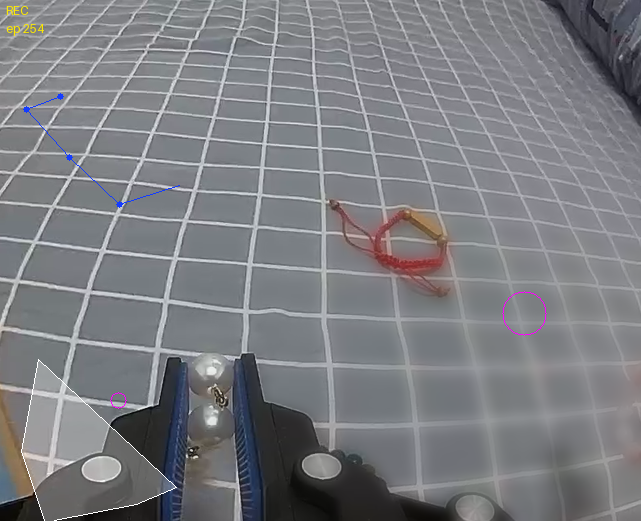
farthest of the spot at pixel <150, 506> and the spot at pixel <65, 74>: The spot at pixel <65, 74>
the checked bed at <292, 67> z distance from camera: 55.0 centimetres
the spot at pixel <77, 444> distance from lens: 22.5 centimetres
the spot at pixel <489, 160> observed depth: 49.2 centimetres
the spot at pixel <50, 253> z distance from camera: 29.9 centimetres
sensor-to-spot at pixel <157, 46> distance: 54.0 centimetres
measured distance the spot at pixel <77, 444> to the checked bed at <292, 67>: 46.9 centimetres
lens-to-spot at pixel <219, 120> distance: 44.7 centimetres
